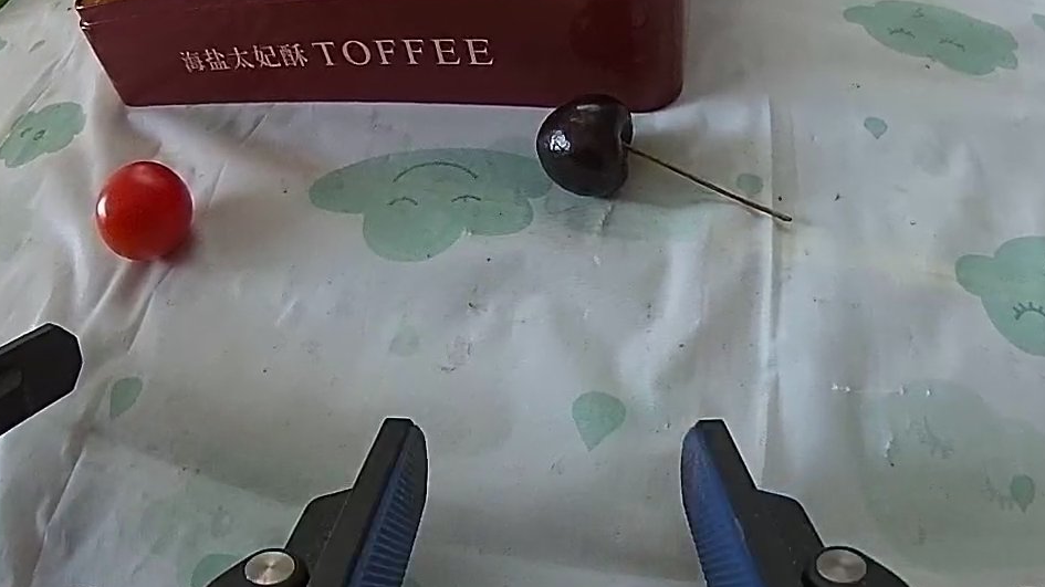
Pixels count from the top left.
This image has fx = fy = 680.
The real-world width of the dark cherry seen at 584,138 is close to 25 millimetres.
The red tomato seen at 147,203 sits 174 millimetres from the camera.
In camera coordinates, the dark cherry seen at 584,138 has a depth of 174 millimetres.
